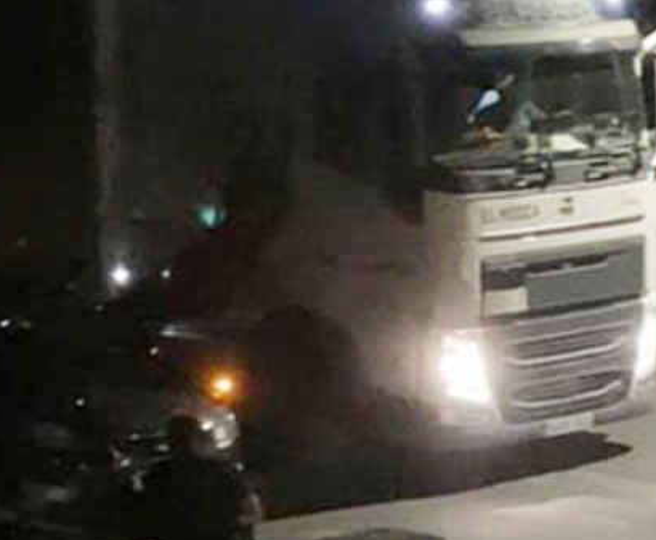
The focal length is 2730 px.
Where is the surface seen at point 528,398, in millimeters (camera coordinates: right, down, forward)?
(1304, 834, 17749)

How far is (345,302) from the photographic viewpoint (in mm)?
17859

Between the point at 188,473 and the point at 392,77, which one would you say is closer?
the point at 188,473

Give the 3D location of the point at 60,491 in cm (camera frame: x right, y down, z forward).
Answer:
(-157, 129, 1605)

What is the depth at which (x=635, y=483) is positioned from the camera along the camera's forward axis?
18004 millimetres

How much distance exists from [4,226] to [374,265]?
10652 millimetres

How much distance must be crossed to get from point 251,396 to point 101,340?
1.72m

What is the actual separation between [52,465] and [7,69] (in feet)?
42.0

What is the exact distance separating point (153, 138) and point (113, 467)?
3387 mm

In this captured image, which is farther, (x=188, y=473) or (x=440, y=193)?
(x=440, y=193)

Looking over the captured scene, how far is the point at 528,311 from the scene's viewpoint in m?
17.7

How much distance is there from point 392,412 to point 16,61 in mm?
10959

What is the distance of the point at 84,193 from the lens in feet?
67.3

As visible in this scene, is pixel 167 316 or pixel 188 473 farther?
pixel 167 316

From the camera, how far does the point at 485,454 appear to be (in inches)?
761

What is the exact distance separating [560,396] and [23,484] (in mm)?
3837

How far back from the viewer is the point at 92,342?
1710cm

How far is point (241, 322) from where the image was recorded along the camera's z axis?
18.5 m

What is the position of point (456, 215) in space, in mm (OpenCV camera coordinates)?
(811, -344, 17220)

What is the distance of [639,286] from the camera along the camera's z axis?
60.2 feet

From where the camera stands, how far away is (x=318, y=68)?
17.6 meters
